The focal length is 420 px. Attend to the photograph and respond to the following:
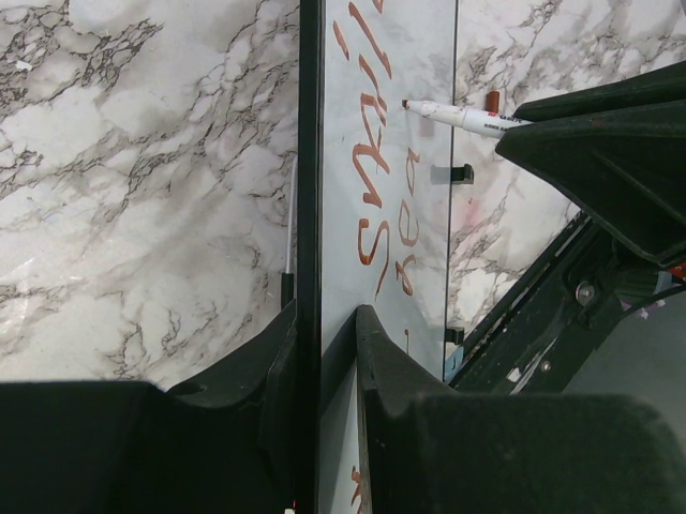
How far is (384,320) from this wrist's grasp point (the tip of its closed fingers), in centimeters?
3.5

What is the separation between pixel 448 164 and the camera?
358 mm

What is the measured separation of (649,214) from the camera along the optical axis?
0.552 feet

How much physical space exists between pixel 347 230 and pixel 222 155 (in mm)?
224

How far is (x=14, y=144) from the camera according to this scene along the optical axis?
0.268 metres

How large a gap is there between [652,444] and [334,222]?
0.304 feet

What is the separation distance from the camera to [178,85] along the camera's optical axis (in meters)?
0.302

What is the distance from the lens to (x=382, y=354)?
0.095 meters

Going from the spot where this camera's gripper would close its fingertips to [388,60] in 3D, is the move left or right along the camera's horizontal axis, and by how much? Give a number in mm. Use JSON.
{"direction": "right", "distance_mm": 23}

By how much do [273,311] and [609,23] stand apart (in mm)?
497

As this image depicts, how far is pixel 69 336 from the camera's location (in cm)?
28.8

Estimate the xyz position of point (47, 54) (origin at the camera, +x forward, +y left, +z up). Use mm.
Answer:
(271, 194, 136)

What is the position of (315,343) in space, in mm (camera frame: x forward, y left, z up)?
(108, 8, -21)

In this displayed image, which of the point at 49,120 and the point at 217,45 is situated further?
the point at 217,45

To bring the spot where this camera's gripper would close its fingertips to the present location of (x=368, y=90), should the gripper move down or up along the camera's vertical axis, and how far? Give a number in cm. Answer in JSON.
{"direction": "up", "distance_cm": 7.7}

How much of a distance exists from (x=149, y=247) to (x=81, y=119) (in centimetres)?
9.6

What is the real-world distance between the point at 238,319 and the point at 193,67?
192mm

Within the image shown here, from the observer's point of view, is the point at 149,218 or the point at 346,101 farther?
the point at 149,218

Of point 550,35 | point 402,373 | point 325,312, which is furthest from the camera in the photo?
point 550,35

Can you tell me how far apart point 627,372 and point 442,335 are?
13.00 inches

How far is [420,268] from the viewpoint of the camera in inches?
9.90

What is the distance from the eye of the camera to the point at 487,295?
43.6 cm

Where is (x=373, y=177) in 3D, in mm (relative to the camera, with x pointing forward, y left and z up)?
(153, -10, 31)

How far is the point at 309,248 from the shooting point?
107 millimetres

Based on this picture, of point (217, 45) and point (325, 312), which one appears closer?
point (325, 312)

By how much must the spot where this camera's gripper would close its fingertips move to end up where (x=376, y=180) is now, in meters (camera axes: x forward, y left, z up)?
(0.007, -0.018, 0.049)

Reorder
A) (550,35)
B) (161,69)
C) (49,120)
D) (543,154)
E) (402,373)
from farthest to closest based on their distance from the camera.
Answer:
(550,35) > (161,69) > (49,120) > (543,154) > (402,373)
